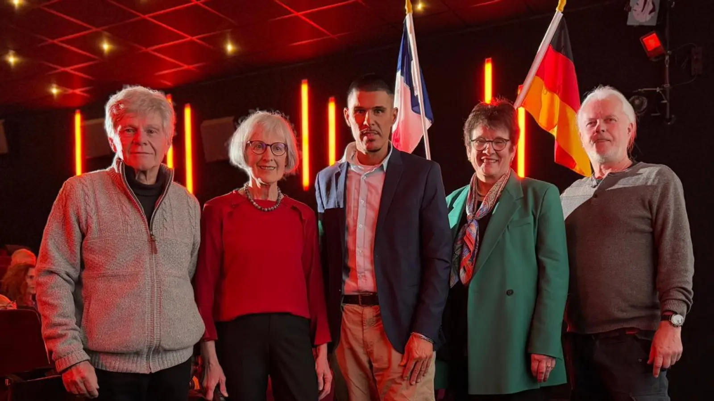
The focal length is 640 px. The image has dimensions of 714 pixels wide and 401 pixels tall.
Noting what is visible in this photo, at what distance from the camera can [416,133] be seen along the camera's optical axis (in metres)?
4.61

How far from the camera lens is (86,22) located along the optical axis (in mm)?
6027

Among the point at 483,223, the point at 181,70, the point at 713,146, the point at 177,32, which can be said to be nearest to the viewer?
the point at 483,223

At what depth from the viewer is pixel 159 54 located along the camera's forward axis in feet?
22.8

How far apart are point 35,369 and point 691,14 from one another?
5396 millimetres

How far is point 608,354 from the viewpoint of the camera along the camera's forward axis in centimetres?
242

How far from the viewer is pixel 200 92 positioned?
809cm

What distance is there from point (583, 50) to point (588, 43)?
0.23ft

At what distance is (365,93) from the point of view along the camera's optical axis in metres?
2.37

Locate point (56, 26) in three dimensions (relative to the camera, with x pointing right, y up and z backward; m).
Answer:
(-2.88, 1.67, -6.11)

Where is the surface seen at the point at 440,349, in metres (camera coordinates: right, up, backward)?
(0.32, -0.57, -2.44)

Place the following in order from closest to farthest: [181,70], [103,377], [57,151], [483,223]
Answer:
[103,377] < [483,223] < [181,70] < [57,151]

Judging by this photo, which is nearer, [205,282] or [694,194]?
[205,282]

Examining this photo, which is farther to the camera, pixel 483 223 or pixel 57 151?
pixel 57 151

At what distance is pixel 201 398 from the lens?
150 inches

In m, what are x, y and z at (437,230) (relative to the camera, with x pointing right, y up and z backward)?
(0.28, -0.11, -2.23)

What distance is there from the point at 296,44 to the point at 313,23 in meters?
0.67

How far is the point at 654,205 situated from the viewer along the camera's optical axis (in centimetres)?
246

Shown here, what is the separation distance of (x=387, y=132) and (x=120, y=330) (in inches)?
45.4

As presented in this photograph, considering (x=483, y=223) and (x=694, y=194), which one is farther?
(x=694, y=194)

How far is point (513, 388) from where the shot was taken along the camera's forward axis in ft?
7.45

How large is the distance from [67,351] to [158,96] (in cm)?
87

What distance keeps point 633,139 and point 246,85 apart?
18.6 ft
